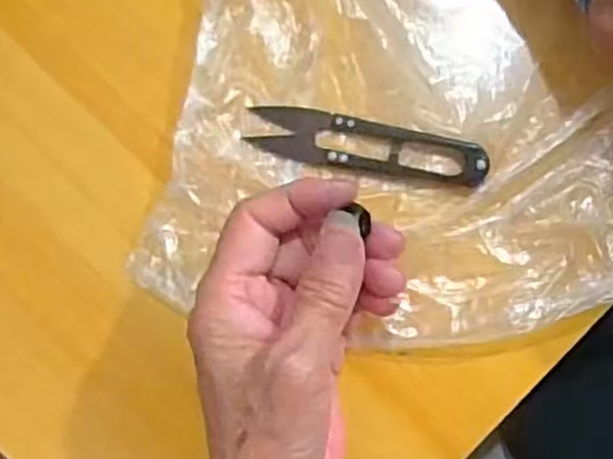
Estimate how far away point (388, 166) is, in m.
0.304
